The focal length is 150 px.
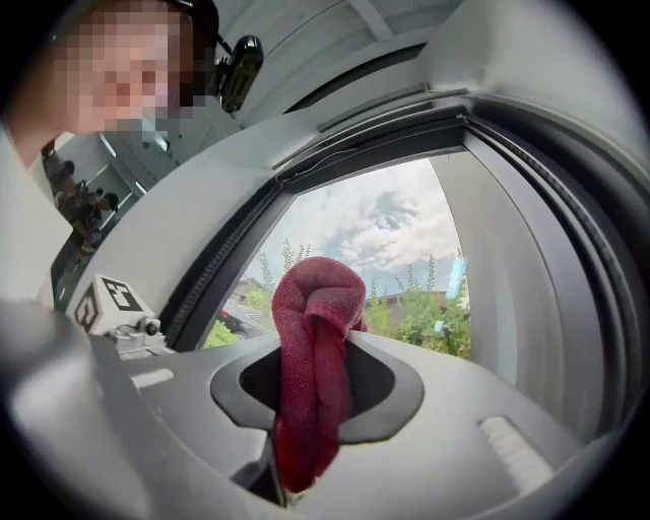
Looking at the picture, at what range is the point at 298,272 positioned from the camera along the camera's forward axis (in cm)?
8.9

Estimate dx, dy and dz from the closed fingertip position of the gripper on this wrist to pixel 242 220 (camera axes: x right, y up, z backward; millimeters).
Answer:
(-267, 176, -361)

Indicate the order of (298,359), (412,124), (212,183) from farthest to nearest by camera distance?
(212,183), (412,124), (298,359)

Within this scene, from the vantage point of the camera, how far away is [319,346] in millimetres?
71

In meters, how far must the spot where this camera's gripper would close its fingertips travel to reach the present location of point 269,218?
0.522

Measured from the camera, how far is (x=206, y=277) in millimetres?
366

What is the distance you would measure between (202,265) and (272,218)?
293 mm

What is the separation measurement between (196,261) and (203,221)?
0.122 m

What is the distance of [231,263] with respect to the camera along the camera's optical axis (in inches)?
16.66

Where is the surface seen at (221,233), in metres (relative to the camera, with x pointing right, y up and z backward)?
(-0.325, 0.079, -0.432)

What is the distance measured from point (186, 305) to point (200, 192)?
33.2 centimetres

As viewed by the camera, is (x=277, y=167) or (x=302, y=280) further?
(x=277, y=167)

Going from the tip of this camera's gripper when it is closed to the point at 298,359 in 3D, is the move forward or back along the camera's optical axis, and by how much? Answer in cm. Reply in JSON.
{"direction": "back", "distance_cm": 3.9}

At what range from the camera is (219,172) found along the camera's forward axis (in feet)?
1.383

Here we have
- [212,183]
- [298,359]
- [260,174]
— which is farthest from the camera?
[260,174]

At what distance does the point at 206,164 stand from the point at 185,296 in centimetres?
41.3

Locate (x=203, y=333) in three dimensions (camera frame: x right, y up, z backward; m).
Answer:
(-0.339, -0.212, -0.340)

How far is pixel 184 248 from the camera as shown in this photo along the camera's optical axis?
34.6 centimetres

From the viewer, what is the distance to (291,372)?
6.6 centimetres

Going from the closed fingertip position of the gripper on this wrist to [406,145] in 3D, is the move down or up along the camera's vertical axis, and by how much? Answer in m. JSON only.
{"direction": "up", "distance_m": 0.367}

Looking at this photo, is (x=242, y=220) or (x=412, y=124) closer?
(x=412, y=124)

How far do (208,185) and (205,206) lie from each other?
0.073 m

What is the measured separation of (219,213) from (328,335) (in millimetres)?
530

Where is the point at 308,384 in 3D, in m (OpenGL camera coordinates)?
(-0.008, -0.064, -0.065)

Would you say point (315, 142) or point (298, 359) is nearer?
point (298, 359)

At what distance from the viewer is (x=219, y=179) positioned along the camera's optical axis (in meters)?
0.424

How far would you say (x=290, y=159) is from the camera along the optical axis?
1.795 ft
